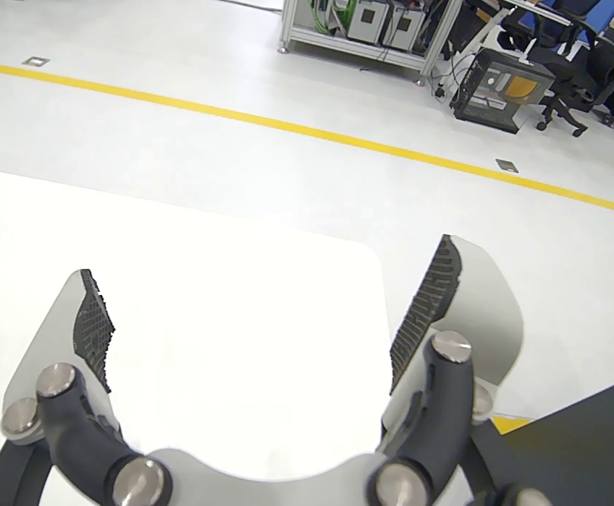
Point (454,196) vs point (79,20), which is nearer the lens? Answer: point (454,196)
please estimate depth for point (578,71)
Measure in meters. Number only. Answer: 2.64
Between point (454,196) and point (325,153), how far is it (meters)? Number only. Answer: 0.69
What's the camera depth reading for point (283,364) (meters)? Number only. Answer: 0.32
Point (380,175) is how far from the camera (meters)? Number only. Answer: 1.78
Let me know the depth of point (412,14). Measure in meters. Number only. Answer: 2.46
Compute the depth of point (325,153) in camera coordinates. Measure in meters. Number only. Answer: 1.81
